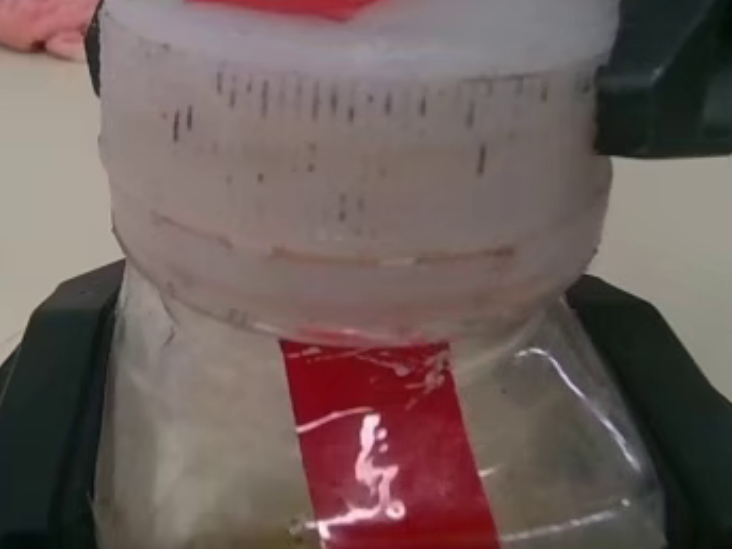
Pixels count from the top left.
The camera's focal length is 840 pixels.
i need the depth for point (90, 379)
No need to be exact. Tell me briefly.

Somewhere near 7 cm.

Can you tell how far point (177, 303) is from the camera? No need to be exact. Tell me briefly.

About 6 cm.

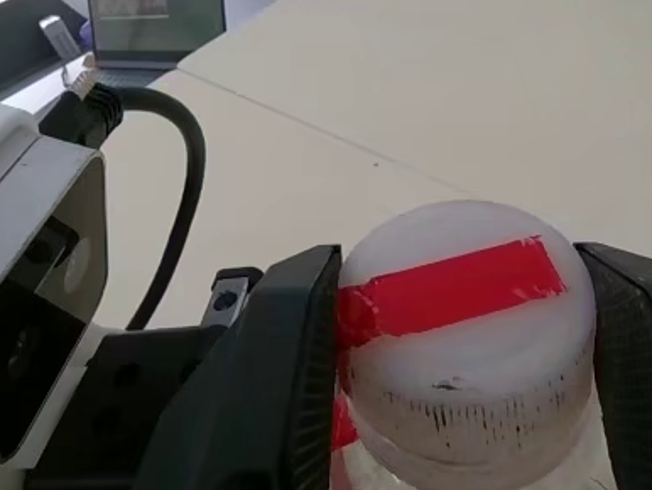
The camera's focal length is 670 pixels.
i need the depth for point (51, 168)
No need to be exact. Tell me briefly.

Somewhere near 11 cm.

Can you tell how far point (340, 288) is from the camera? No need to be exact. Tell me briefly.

About 9 cm.

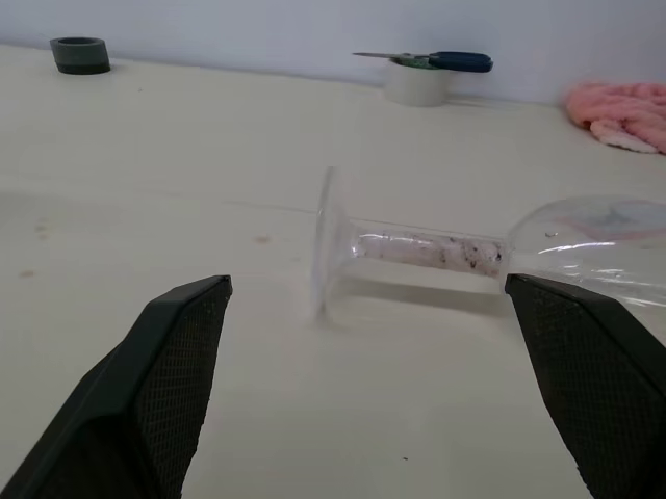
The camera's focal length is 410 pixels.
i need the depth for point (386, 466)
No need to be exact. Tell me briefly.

Somewhere near 13 cm.

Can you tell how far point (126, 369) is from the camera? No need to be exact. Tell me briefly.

About 6 cm.

